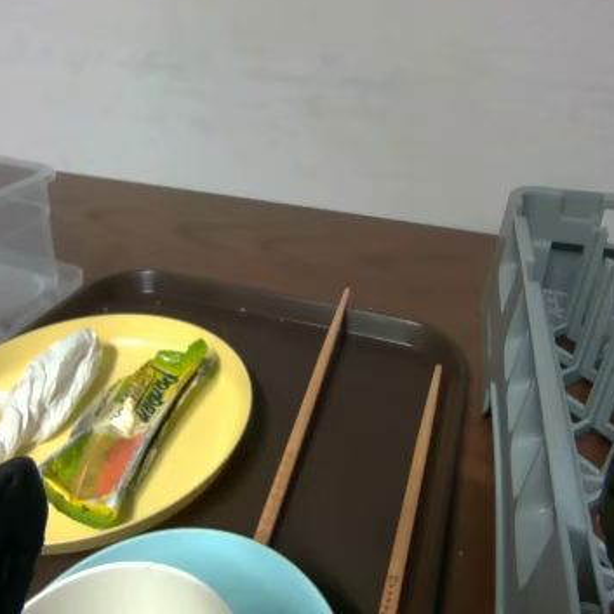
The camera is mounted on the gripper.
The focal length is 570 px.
In which direction, right or left, would the snack wrapper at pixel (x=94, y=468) travel across the frame if it were brought toward the middle?
1. left
2. right
2.
Which vertical rule-of-thirds line is the snack wrapper nearer to: left or right?
1. right
2. left
2.
